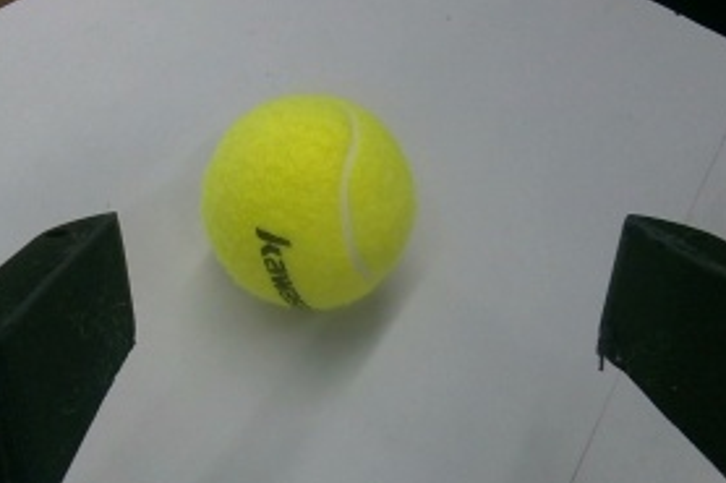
Judging by the image, how wide do you think the fuzzy yellow-green tennis ball is (centimeters)? Tell me briefly. -> 6.2 centimetres
depth of the fuzzy yellow-green tennis ball
[centimeters] Tell me briefly. -> It's 14.8 centimetres away.
